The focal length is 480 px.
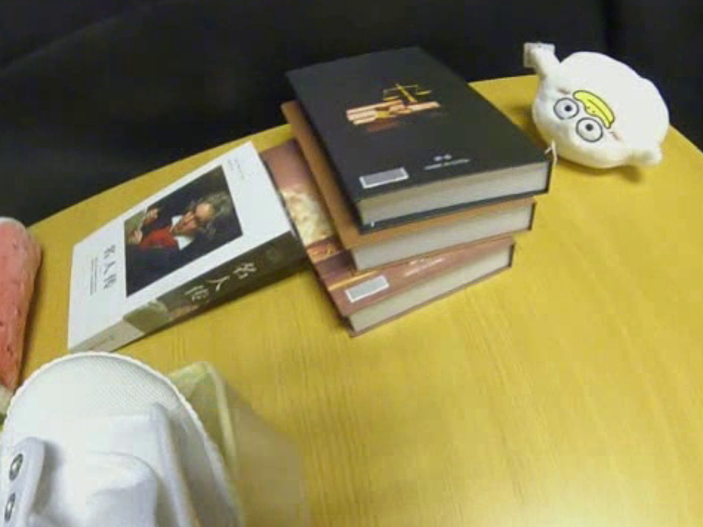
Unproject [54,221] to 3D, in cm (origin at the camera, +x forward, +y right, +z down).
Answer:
(67.6, -46.3, -10.0)

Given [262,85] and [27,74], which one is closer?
[27,74]

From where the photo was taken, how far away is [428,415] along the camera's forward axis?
36.0 cm

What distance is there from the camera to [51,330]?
510mm

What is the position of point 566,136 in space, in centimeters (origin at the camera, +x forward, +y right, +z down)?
(48.0, 24.0, -16.8)

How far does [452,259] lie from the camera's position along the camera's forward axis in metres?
0.404

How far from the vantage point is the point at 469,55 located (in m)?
0.749

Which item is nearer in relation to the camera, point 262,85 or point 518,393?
point 518,393

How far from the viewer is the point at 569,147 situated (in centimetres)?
48.7

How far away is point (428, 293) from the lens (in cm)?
41.7

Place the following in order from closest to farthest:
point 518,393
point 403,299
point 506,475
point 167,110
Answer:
point 506,475
point 518,393
point 403,299
point 167,110

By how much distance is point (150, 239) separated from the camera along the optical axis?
0.476 m

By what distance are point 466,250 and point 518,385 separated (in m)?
0.131

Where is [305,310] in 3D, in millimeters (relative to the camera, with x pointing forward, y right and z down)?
(447, -42, 49)

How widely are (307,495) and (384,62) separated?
50.1 cm

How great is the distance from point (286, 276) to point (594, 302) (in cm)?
29.5

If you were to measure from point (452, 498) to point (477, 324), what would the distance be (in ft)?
0.537

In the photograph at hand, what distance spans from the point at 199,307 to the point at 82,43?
47.4 centimetres

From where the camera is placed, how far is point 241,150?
1.670 feet

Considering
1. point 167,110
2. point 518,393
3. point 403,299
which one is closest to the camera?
point 518,393

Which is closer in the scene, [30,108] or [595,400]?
[595,400]

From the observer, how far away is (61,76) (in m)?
0.561

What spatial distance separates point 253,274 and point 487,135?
25.1 cm
